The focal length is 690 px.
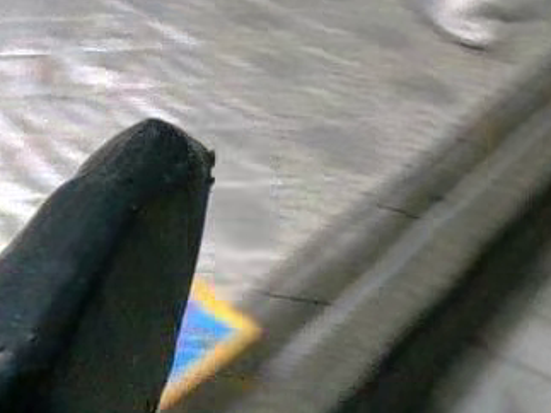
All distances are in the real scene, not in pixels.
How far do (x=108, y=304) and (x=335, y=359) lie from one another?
0.607 metres

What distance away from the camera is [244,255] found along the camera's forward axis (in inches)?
24.09

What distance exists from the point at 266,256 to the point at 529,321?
0.550m

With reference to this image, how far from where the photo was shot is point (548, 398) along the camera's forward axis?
0.902m

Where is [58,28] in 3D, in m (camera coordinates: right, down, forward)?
(-0.282, -0.236, 0.943)

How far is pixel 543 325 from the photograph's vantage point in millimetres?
983

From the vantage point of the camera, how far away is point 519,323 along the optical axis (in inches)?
38.98

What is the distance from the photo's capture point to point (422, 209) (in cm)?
69.9

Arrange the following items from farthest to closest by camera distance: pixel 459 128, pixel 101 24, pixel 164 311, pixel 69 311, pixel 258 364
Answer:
pixel 101 24, pixel 459 128, pixel 258 364, pixel 164 311, pixel 69 311

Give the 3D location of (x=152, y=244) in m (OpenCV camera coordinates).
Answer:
(-0.014, 0.004, 0.084)

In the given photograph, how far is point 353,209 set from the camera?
0.647 m

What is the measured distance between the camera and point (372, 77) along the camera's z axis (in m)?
0.814

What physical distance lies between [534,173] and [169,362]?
0.863 meters

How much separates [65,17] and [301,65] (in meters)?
0.349

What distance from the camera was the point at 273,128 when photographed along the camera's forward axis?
74.5 cm

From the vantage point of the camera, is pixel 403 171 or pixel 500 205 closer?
pixel 403 171

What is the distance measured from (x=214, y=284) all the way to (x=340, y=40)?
42.9cm

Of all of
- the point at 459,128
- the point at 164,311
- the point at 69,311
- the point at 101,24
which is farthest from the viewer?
the point at 101,24

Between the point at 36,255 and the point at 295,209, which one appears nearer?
the point at 36,255

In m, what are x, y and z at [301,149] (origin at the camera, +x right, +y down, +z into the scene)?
(0.027, -0.059, 0.718)

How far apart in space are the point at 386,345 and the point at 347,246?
0.160 meters

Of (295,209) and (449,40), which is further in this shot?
(449,40)

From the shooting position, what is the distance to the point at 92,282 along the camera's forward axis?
69mm
